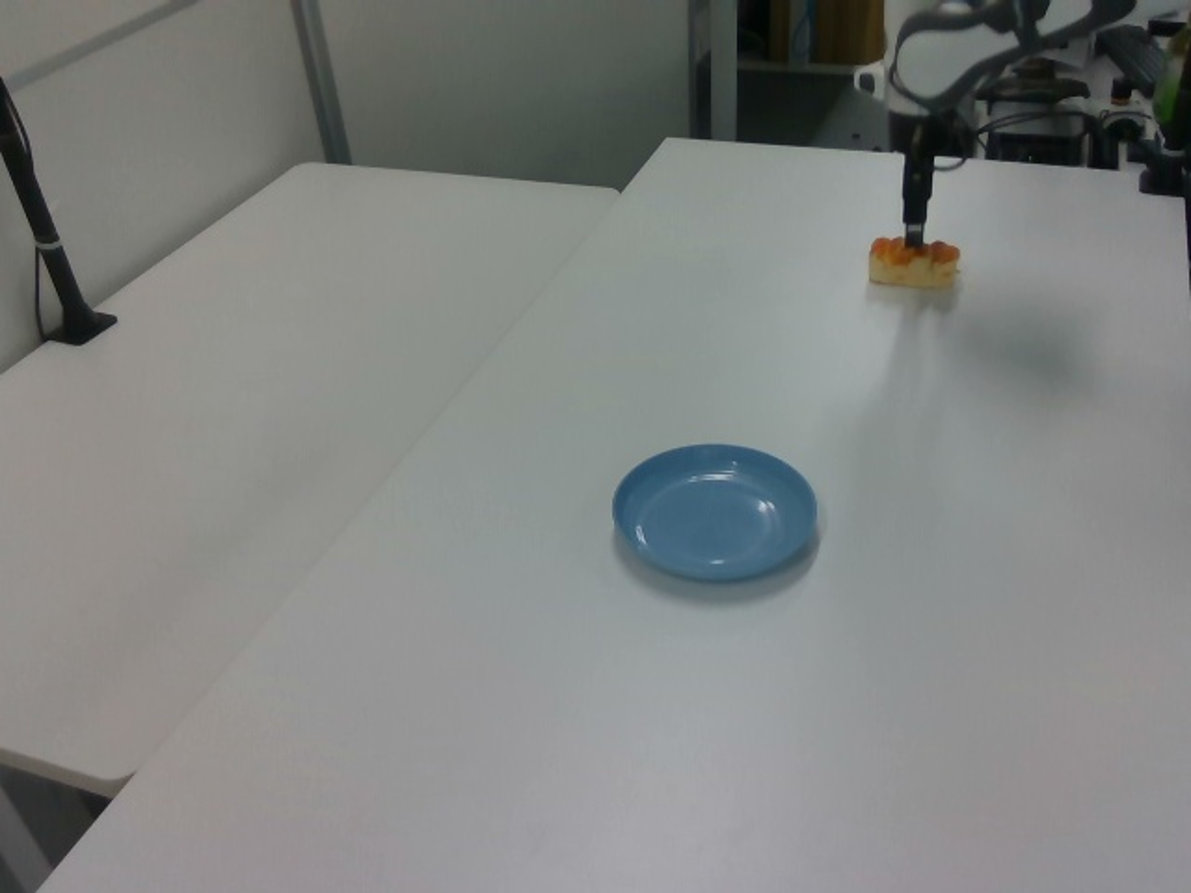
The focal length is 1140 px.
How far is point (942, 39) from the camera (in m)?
1.13
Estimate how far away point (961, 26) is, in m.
1.12
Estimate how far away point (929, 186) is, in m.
1.37
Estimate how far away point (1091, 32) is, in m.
1.05
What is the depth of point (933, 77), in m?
1.15
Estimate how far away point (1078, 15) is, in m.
1.04
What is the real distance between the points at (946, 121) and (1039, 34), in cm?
25.7
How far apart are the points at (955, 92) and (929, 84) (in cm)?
2.7
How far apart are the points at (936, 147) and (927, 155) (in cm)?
1.3
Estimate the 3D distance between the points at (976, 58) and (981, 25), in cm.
3.2
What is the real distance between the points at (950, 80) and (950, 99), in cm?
2.4
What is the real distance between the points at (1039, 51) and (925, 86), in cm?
11.9
